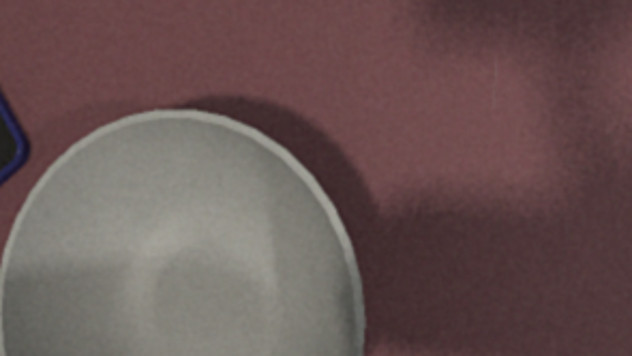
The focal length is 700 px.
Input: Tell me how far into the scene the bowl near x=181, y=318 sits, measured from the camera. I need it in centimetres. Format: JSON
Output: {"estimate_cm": 29.1}
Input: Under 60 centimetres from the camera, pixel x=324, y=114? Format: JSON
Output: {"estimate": true}
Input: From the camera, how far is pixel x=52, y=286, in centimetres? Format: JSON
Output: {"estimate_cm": 28.1}
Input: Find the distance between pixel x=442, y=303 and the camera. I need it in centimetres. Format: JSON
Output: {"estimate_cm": 26.4}
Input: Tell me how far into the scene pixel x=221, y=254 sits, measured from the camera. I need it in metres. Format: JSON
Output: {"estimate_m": 0.289}
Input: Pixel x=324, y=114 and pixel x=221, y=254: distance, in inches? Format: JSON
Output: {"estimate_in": 2.8}
